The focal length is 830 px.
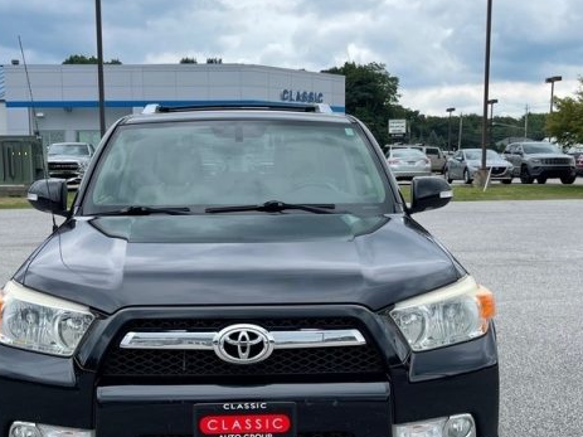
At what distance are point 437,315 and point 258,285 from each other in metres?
0.63

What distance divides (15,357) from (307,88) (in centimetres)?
5050

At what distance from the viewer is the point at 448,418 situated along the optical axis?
9.19 feet

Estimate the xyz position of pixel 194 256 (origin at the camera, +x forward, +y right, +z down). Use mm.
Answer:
(3037, -356, 139)

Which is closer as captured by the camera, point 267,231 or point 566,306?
point 267,231

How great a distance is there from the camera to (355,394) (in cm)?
267

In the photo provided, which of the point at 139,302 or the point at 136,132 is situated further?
the point at 136,132

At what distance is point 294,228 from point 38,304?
1148 millimetres

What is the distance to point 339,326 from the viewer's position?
8.96 feet

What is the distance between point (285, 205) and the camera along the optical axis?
3983mm

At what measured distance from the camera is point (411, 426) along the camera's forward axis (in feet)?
8.96

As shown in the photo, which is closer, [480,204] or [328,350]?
[328,350]

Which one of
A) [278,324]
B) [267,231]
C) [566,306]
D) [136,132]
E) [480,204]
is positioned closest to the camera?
[278,324]

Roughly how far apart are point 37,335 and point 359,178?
83.1 inches

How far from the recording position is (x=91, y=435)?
2.67 m

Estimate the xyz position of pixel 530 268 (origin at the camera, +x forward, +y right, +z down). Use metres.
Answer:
(10.58, 3.02, 0.64)

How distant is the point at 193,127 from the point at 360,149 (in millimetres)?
941

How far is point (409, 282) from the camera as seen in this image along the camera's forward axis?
2.91 m

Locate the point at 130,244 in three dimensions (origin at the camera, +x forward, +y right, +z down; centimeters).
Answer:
(326, -64, 10)

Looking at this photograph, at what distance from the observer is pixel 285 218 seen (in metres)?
3.76

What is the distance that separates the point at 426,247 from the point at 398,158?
30386 millimetres

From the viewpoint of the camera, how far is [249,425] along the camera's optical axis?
8.68 feet

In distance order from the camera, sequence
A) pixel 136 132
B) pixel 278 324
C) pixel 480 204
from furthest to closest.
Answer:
pixel 480 204 > pixel 136 132 > pixel 278 324
